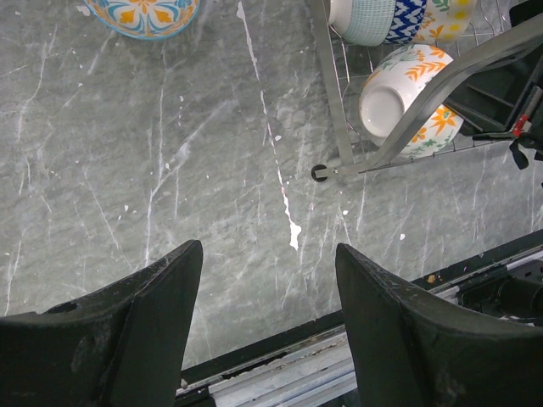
I need the white bowl at pixel 404,72 lined up with the gripper without moving the gripper. Should I move it left or right, as it appears in the image?
A. right B. left
Answer: B
To align with the stationary gripper, must the dish rack at pixel 348,64 move right?
A. Yes B. No
Answer: B
fingertips short of the white bowl at pixel 404,72 after moving the gripper 20 inches forward?
A. Yes B. No
Answer: B
To get to the white bowl at pixel 404,72, which way along the depth axis does the dish rack at pixel 348,64 move, closer to the camera or farther from it?
A. farther B. closer
Answer: B
